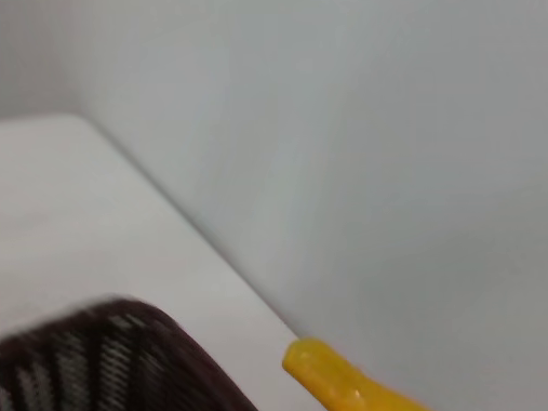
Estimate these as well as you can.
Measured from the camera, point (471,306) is 45.1cm away.
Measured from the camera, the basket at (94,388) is 43.4cm away.
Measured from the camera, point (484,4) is 38.6cm away.
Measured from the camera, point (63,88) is 80.5cm away.
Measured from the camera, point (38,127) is 76.9cm away.
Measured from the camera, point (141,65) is 66.9cm away.
